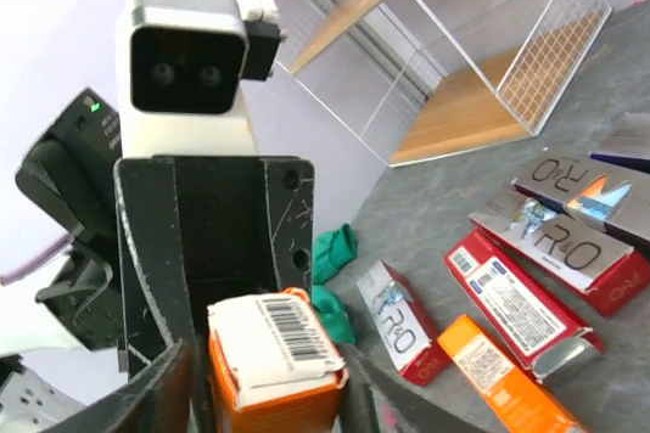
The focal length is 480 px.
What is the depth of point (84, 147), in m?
0.240
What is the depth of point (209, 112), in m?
0.196
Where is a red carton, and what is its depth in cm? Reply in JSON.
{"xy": [548, 338], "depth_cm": 36.6}
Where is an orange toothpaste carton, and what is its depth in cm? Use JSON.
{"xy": [532, 415], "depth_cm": 34.8}
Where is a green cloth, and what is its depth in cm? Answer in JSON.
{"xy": [335, 249], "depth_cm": 79.1}
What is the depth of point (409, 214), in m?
0.711
